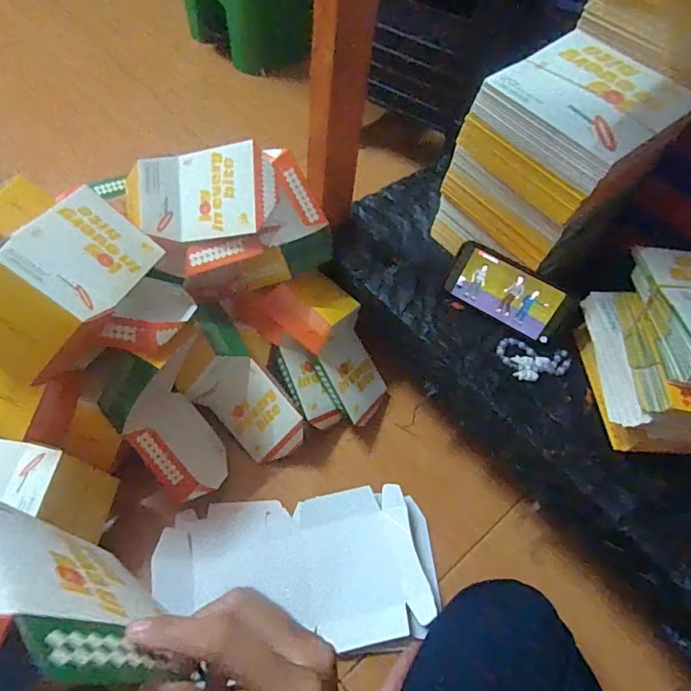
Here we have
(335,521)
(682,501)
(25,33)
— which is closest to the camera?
(682,501)

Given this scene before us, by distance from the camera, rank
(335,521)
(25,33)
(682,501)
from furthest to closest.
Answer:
(25,33), (335,521), (682,501)

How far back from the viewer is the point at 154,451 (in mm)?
561

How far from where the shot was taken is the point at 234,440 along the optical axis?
2.160 feet

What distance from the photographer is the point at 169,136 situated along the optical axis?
114.2cm

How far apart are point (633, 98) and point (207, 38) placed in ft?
3.644

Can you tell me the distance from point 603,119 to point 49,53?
138.8 cm

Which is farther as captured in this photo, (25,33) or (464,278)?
(25,33)

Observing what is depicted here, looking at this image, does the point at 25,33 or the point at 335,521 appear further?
the point at 25,33

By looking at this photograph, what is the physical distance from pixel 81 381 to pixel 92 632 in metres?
0.408

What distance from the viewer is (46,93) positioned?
1.155 m

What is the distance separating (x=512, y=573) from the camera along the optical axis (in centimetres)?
60.9

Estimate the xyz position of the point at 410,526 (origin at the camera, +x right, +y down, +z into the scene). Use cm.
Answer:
(8.3, 23.2, 62.6)

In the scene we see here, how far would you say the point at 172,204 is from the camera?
58.9 centimetres

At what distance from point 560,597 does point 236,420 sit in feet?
1.508

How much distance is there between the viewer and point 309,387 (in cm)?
66.4

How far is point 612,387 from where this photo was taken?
0.554 m

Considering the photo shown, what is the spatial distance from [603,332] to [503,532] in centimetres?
28.1

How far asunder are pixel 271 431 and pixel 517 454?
0.308m

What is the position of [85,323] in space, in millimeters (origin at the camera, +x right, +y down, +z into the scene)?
(-238, -21, 438)

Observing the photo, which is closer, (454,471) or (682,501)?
(682,501)

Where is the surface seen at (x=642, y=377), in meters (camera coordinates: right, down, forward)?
(0.311, 0.033, 0.517)

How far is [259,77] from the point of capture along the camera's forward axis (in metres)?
1.250
